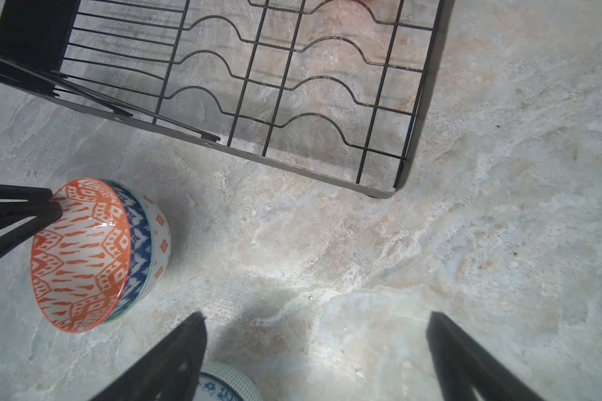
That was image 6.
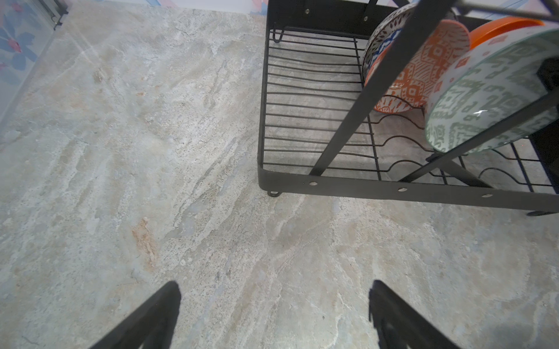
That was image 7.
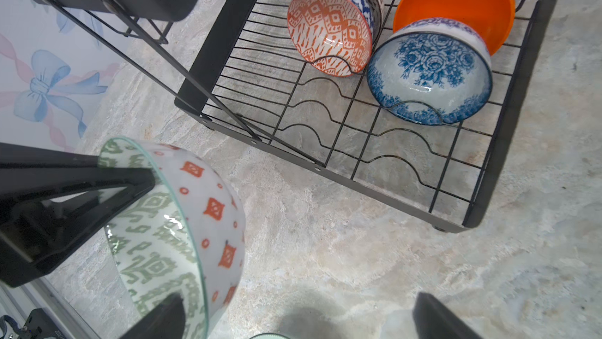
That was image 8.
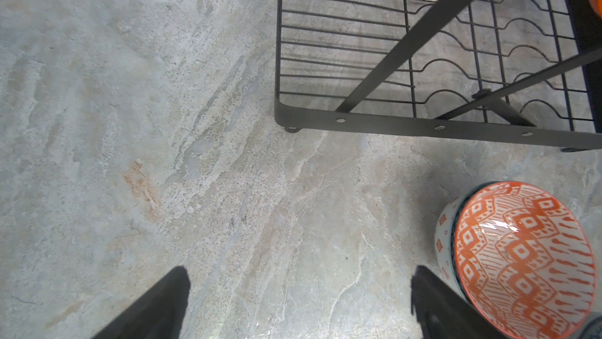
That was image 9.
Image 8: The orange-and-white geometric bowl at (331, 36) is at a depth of 35cm.
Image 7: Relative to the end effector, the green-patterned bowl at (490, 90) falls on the right.
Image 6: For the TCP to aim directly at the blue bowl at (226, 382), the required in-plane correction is 7cm to the left and 11cm down.
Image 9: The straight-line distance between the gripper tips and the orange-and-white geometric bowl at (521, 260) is 26cm.
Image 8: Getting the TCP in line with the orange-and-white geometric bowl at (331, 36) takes 4cm to the right and 10cm up.
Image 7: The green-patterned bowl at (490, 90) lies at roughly 19cm from the camera.
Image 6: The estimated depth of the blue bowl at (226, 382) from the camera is 18cm.
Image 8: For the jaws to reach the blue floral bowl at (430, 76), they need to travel 15cm to the right, 6cm up and 23cm forward.
